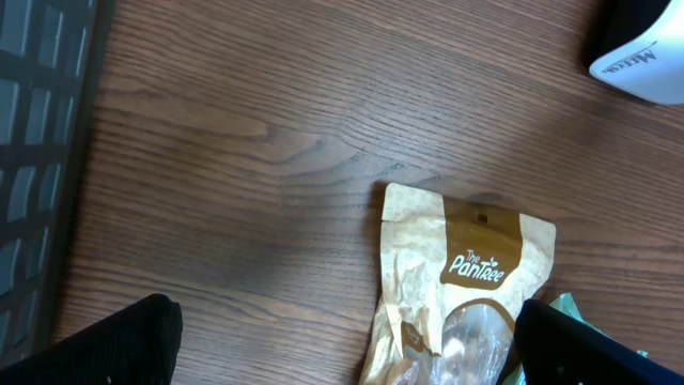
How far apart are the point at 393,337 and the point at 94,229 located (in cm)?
22.5

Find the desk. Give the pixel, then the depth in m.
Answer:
(268, 128), 0.245 m

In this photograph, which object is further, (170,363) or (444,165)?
(444,165)

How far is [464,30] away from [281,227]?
199mm

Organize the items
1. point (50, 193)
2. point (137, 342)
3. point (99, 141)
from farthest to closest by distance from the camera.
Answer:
1. point (99, 141)
2. point (50, 193)
3. point (137, 342)

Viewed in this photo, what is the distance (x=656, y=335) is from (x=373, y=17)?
0.370 m

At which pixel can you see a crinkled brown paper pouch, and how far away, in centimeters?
(460, 279), 24.0 centimeters

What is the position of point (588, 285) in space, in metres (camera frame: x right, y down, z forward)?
(0.210, 0.079, 0.295)

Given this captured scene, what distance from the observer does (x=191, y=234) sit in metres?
0.245

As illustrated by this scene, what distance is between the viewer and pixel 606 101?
0.913 ft

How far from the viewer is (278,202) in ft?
0.824

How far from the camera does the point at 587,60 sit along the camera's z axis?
272 millimetres

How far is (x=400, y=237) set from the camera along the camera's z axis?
0.229m

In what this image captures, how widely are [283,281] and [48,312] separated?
0.511 feet

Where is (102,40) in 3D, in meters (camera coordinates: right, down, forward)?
(-0.157, -0.100, 0.224)

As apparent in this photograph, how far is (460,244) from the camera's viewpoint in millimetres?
234

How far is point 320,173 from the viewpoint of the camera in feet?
0.831

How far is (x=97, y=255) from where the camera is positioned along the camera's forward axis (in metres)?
0.238

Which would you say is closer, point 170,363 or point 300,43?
point 170,363
